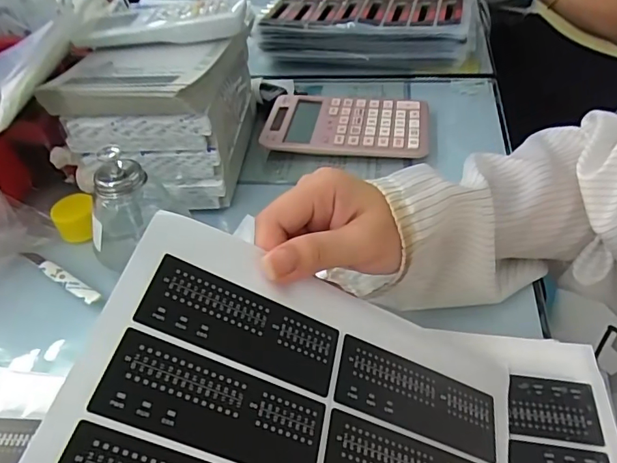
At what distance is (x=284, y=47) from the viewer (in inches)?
25.85

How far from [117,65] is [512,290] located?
14.97 inches

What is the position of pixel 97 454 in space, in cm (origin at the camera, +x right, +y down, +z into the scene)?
(-7.5, 7.9, 17.3)

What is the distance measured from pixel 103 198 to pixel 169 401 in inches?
9.13

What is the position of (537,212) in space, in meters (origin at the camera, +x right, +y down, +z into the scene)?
(0.161, -0.013, 0.337)

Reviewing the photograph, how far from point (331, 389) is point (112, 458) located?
97 millimetres

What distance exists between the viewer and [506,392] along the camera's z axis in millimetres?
273

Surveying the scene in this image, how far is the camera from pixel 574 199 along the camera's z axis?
1.157ft

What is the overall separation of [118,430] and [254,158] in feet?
1.27

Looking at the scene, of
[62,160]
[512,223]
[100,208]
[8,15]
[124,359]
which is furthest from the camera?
[8,15]

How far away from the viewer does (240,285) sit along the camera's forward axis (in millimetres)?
235

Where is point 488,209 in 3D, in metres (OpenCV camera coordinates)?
(0.108, -0.013, 0.287)

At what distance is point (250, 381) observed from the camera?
0.700 feet

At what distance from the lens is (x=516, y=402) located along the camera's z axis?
0.27 m

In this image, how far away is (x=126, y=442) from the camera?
0.589 ft

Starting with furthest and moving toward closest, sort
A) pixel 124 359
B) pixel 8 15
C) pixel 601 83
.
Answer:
pixel 601 83 → pixel 8 15 → pixel 124 359

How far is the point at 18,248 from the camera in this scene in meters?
0.44

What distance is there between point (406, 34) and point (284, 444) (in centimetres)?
52.4

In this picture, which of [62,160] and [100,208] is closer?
[100,208]

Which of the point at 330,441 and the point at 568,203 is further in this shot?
the point at 568,203

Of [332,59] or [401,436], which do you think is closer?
[401,436]

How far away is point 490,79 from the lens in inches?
23.43
